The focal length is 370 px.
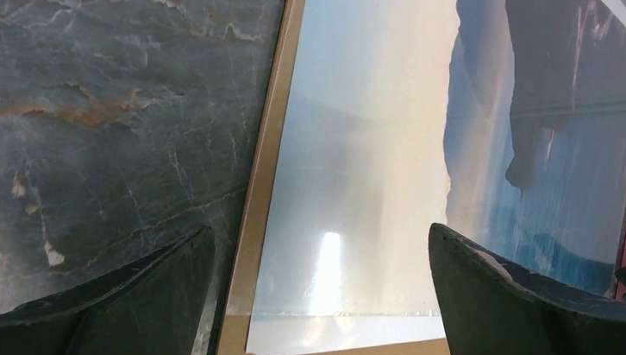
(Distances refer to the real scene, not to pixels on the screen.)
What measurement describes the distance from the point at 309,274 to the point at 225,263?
0.136 feet

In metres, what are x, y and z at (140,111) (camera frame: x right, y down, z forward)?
(-0.063, -0.024, 0.139)

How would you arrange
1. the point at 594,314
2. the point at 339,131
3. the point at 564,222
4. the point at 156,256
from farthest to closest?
the point at 564,222
the point at 339,131
the point at 156,256
the point at 594,314

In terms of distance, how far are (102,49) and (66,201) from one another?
0.176ft

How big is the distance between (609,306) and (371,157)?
13.0cm

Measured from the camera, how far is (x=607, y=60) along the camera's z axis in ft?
1.097

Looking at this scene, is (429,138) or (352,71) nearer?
(352,71)

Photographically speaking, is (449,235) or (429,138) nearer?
(449,235)

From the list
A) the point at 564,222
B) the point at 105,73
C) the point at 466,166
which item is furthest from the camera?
the point at 564,222

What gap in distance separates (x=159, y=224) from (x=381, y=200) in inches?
4.28

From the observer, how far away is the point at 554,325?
6.6 cm

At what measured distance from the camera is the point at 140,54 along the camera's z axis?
0.452 ft

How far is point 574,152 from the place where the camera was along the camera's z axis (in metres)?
0.309

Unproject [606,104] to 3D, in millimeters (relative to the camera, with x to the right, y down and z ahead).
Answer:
(274, -68, 338)

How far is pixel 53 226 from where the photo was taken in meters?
0.126

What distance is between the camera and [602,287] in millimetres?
357

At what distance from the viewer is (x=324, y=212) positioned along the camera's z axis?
17.8 centimetres

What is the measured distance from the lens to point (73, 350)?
67 millimetres

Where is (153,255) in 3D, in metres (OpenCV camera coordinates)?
(-0.048, 0.023, 0.111)

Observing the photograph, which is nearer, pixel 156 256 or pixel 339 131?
pixel 156 256

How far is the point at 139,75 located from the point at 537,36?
27.2cm

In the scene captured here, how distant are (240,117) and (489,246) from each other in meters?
0.191

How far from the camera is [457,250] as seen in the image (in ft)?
0.375
